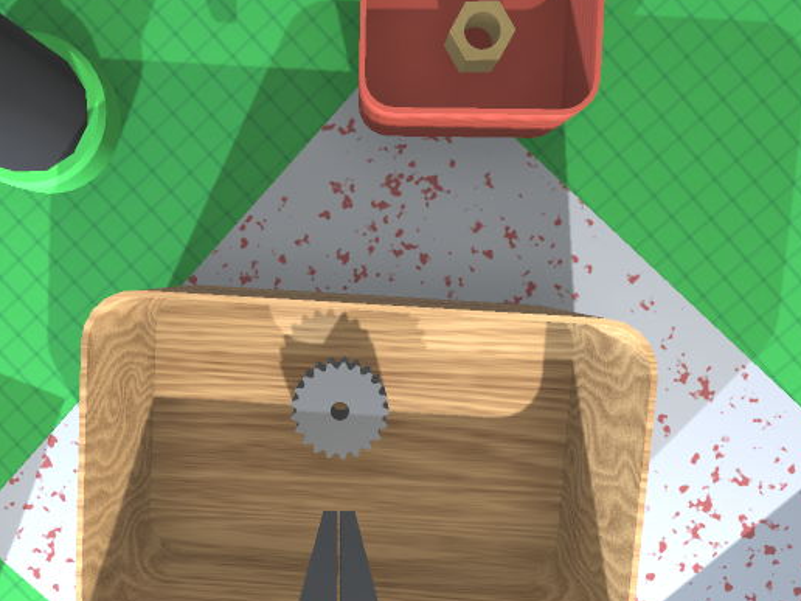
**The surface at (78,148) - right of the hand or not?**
No

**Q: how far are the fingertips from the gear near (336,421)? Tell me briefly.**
Around 11.3 cm to the gear near (336,421).

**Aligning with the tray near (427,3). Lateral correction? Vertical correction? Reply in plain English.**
Needs 5.3 cm right and 24.6 cm up to point at the tray near (427,3).

